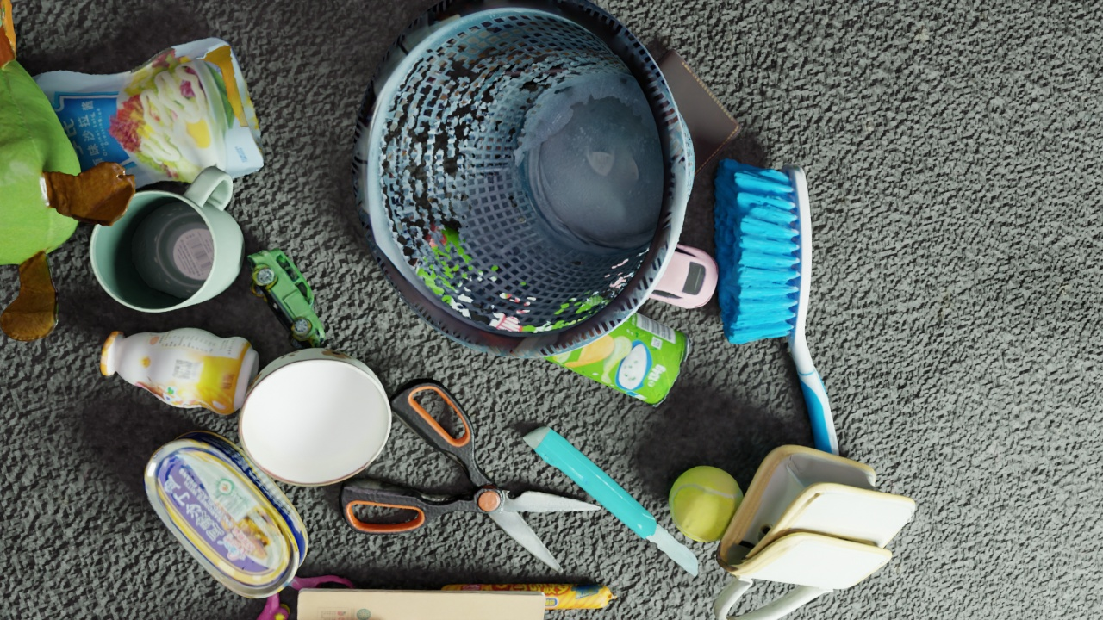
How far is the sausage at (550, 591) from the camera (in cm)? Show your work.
Opposite edges: (441, 589), (610, 589)
True size ≈ 15.0 cm
Size in the image = 610 - 441 = 169 px
Focal length ≈ 790 px
Distance = focal length · true size / size in the image = 790 · 15.0 / 169 = 70.1 cm
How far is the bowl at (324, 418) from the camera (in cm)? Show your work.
Opposite edges: (238, 418), (391, 417)
True size ≈ 12.2 cm
Size in the image = √((391 - 238)² + (418 - 417)²) = 153 px
Distance = focal length · true size / size in the image = 790 · 12.2 / 153 = 63.0 cm
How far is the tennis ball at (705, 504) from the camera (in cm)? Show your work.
Opposite edges: (721, 469), (685, 536)
True size ≈ 6.7 cm
Size in the image = √((721 - 685)² + (536 - 469)²) = 76 px
Distance = focal length · true size / size in the image = 790 · 6.7 / 76 = 69.6 cm
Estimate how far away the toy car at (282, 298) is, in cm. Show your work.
Opposite edges: (251, 254), (323, 345)
True size ≈ 9.4 cm
Size in the image = √((323 - 251)² + (345 - 254)²) = 116 px
Distance = focal length · true size / size in the image = 790 · 9.4 / 116 = 64.0 cm
